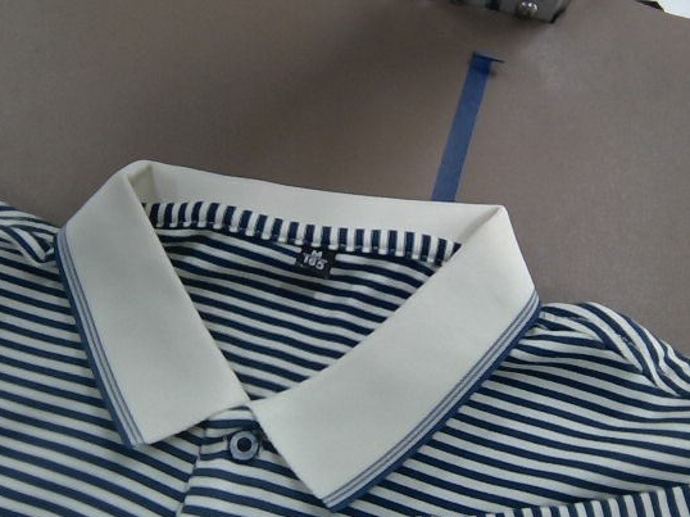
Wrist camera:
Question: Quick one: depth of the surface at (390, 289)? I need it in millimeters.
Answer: I'd say 238 mm.

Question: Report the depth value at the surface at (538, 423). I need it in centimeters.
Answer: I'd estimate 21.9 cm.

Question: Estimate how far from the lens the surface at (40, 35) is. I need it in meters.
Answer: 0.298 m from the camera.

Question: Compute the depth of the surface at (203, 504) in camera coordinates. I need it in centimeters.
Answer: I'd estimate 20.2 cm.

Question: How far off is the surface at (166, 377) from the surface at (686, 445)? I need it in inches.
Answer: I get 7.5 in.

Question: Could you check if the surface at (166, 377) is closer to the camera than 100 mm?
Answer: No.

